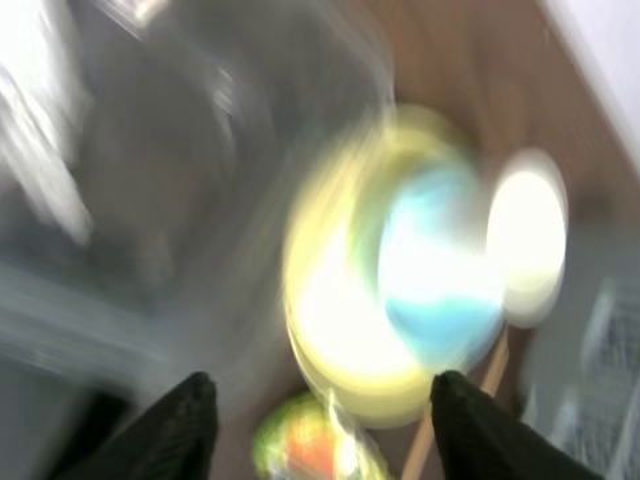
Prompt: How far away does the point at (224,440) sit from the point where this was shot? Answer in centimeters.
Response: I'd estimate 24.3 cm.

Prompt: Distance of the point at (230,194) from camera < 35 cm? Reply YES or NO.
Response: YES

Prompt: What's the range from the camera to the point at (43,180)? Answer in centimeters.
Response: I'd estimate 18.4 cm.

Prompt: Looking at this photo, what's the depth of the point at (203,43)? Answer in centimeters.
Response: 21.5 cm or so.

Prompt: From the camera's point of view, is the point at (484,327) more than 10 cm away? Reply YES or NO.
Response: YES

